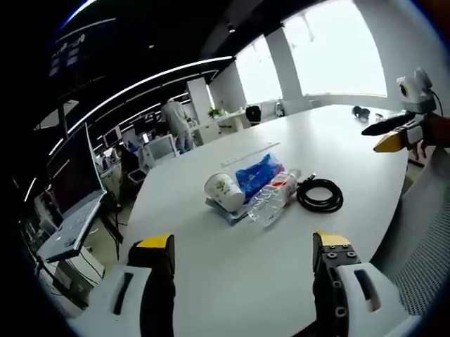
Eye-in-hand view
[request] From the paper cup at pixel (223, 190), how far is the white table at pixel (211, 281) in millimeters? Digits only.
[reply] 189
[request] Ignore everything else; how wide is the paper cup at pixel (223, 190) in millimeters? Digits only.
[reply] 60
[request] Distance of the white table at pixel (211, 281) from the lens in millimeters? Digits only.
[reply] 194
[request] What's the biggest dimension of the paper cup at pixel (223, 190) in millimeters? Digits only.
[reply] 100
